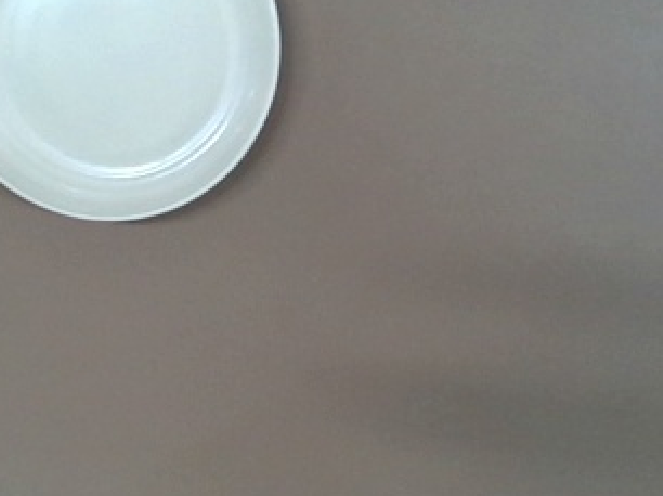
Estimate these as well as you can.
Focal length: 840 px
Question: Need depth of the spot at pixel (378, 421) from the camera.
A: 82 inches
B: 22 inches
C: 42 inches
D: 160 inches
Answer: B

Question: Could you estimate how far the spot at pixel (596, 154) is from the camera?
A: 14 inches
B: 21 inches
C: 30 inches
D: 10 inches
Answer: B

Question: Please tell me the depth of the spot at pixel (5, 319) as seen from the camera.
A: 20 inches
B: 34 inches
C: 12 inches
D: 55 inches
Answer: A

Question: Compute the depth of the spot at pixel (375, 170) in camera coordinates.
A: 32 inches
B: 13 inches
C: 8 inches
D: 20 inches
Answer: D

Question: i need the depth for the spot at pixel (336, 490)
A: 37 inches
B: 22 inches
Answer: B

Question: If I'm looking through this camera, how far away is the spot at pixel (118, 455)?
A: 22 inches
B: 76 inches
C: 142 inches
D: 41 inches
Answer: A

